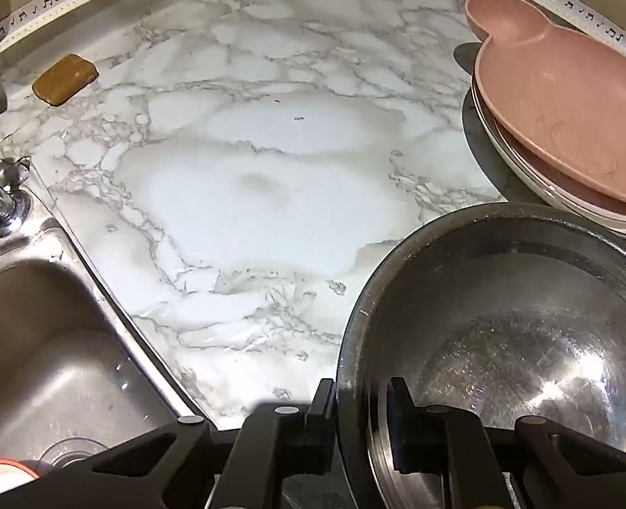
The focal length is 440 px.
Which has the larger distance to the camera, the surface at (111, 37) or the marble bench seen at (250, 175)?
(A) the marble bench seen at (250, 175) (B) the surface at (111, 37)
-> B
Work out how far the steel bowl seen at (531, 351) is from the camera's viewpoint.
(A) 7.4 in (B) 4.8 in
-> A
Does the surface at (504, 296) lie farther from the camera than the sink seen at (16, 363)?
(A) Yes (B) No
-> B
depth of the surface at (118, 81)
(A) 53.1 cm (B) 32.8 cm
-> B
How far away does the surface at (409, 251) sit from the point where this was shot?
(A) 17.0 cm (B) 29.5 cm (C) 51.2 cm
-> A
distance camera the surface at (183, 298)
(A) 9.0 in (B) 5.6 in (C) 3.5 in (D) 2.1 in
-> A
